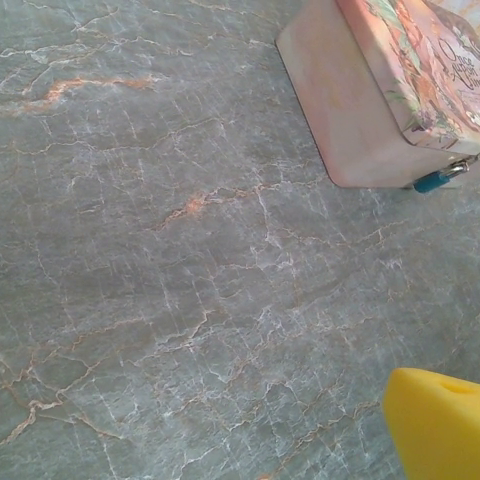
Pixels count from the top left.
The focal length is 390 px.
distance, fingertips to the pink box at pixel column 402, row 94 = 11.5 in
